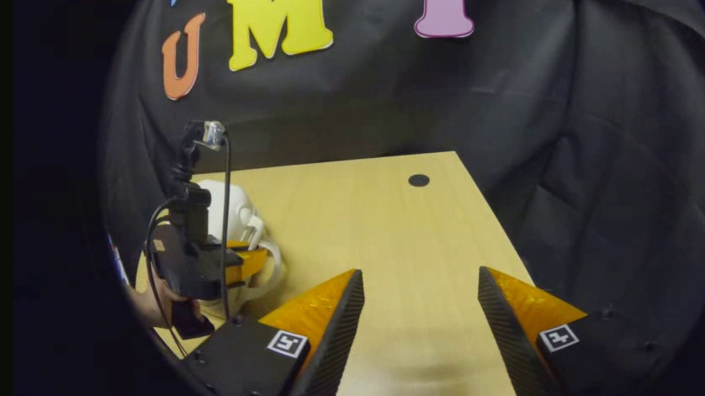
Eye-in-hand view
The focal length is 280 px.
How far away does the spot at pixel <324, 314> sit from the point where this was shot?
0.113 meters.
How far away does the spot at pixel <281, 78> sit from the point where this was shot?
0.733 meters.
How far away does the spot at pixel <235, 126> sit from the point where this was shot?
0.815 meters.
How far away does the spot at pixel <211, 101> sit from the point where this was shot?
0.748 meters.
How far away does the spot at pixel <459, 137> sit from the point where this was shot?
0.812 meters.
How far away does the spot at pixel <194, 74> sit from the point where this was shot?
0.672 meters.
